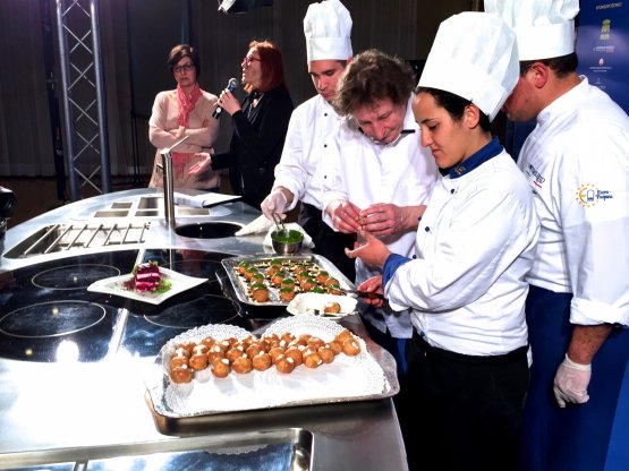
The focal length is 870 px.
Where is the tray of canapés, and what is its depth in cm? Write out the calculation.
Pixel: (283, 277)
Edge pixels: (229, 277), (350, 282)
Apparent size = √((350 - 229)² + (282 - 277)²) = 121 px
Actual size ≈ 35.6 cm
Distance = focal length · actual size / apparent size = 870 · 35.6 / 121 = 256.0 cm
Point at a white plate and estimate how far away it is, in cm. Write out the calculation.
Pixel: (146, 296)
Edge pixels: (87, 290), (206, 280)
Apparent size = √((206 - 87)² + (290 - 280)²) = 119 px
Actual size ≈ 34.1 cm
Distance = focal length · actual size / apparent size = 870 · 34.1 / 119 = 249.3 cm
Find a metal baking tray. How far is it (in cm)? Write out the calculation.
Pixel: (264, 401)
Edge pixels: (149, 399), (393, 360)
Apparent size = √((393 - 149)² + (399 - 360)²) = 247 px
Actual size ≈ 53.1 cm
Distance = focal length · actual size / apparent size = 870 · 53.1 / 247 = 187.0 cm
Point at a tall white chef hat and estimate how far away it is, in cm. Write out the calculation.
Pixel: (474, 60)
Edge pixels: (447, 19), (502, 103)
Apparent size = √((502 - 447)² + (103 - 19)²) = 100 px
Actual size ≈ 24.8 cm
Distance = focal length · actual size / apparent size = 870 · 24.8 / 100 = 215.8 cm
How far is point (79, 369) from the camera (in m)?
2.02
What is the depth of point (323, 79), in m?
3.26
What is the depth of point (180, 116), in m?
4.85
